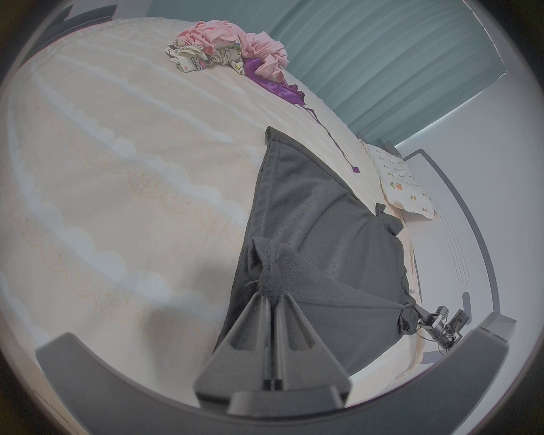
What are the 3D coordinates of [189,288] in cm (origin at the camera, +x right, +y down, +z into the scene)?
(-5.2, 4.5, 8.1)

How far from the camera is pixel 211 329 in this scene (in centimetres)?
7.7

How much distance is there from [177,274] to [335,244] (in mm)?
182

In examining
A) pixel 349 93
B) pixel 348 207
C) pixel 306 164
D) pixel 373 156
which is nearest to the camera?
pixel 306 164

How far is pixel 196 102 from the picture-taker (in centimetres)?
14.7

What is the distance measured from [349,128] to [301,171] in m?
1.57

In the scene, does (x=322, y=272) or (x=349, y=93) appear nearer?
(x=322, y=272)

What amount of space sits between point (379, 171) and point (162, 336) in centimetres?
108.2

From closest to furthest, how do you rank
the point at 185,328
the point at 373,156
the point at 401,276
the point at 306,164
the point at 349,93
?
1. the point at 185,328
2. the point at 306,164
3. the point at 401,276
4. the point at 373,156
5. the point at 349,93

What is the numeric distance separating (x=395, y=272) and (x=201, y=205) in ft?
1.55

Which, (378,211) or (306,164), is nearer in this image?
(306,164)

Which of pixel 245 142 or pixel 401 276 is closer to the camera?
pixel 245 142

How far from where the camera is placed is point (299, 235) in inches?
5.93

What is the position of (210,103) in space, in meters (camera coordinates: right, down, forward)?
(-0.083, -0.155, 0.160)

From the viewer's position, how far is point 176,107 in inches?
4.94

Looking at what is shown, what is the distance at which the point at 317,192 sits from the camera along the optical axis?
0.20 m

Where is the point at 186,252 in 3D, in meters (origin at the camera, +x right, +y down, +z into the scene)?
(-0.057, 0.023, 0.089)

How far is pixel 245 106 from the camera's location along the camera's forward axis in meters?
0.20

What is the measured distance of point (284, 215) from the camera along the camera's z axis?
15.0cm

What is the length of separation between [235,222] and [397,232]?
561 mm

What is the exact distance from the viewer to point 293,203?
0.540 ft

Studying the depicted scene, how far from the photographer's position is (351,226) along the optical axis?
0.24 meters

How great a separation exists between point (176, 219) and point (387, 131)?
1.88 metres
